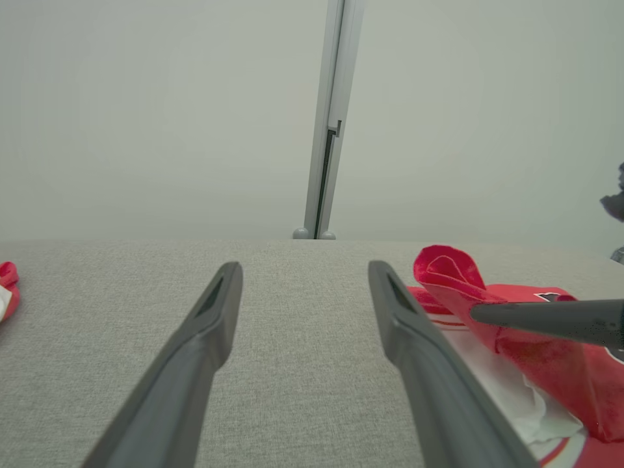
(1) The surface at (166, 160) is how far from the camera?
A) 17.7 inches
B) 26.3 inches
C) 39.2 inches
D) 58.4 inches
Solution: B)
(2) Okay, how far behind the surface at (431, 265) does the surface at (24, 78) sit?
A) 8.1 inches
B) 11.9 inches
Solution: B)
(3) How far back from the lens is the surface at (61, 178)?
A) 15.7 inches
B) 25.4 inches
Solution: B)
(4) Depth estimate for the surface at (488, 73), please.
A) 16.6 inches
B) 10.2 inches
C) 44.3 inches
D) 27.1 inches
Solution: D)
(5) Need depth of the surface at (90, 374) from the camera.
A) 8.5 inches
B) 2.4 inches
C) 4.6 inches
D) 15.9 inches
Solution: A)
